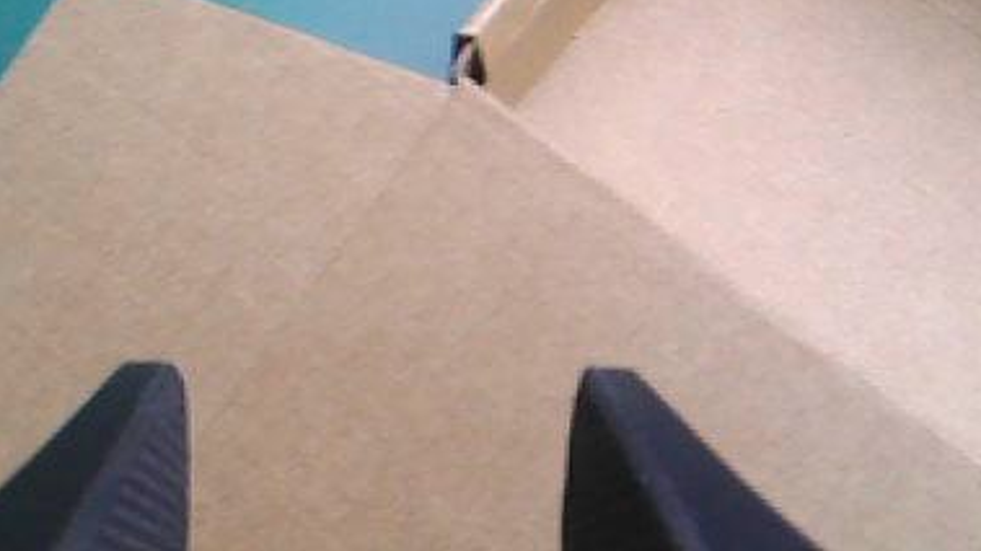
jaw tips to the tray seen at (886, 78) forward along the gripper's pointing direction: 30.1 centimeters
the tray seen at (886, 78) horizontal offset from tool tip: Right: 17.1 centimeters
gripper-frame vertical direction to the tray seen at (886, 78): Down
